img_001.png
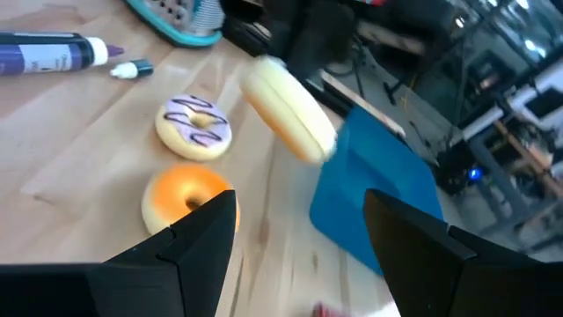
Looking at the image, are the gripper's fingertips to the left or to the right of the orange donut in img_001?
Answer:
Right.
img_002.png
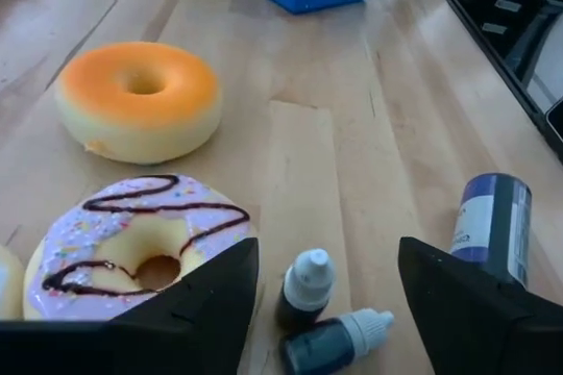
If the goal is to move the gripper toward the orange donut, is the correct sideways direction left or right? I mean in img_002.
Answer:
Left.
